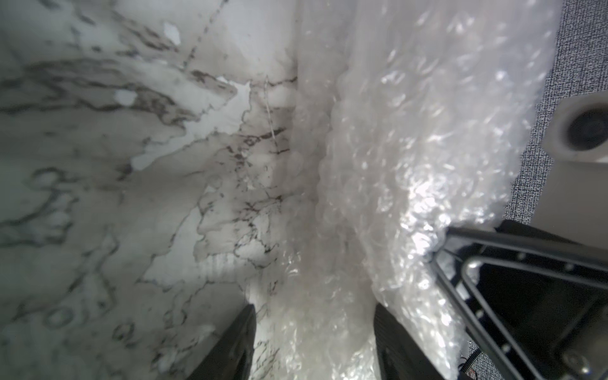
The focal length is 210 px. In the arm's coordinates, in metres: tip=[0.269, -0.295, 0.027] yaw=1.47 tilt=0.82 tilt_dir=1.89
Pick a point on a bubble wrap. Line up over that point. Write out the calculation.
Bubble wrap: at (431, 98)
Spot straight below the gripper: (291, 299)
Gap right in the picture ≈ 0.013 m
Gap up in the picture ≈ 0.081 m
Picture right, in the arm's axes = (cos(yaw), sin(yaw)) = (cos(1.47), sin(1.47)) = (0.101, 0.995)
Picture up, in the arm's axes = (-sin(yaw), cos(yaw)) = (-0.995, 0.101)
Move = gap right × picture right + gap up × picture up = 0.013 × (0.101, 0.995) + 0.081 × (-0.995, 0.101) = (-0.079, 0.021) m
Target = tip + move = (0.269, -0.295) + (-0.079, 0.021) = (0.190, -0.274) m
Distance to move = √((-0.079)² + 0.021²) = 0.082 m
Lined up to begin with (within 0.02 m)? 0.082 ≥ 0.02, so no
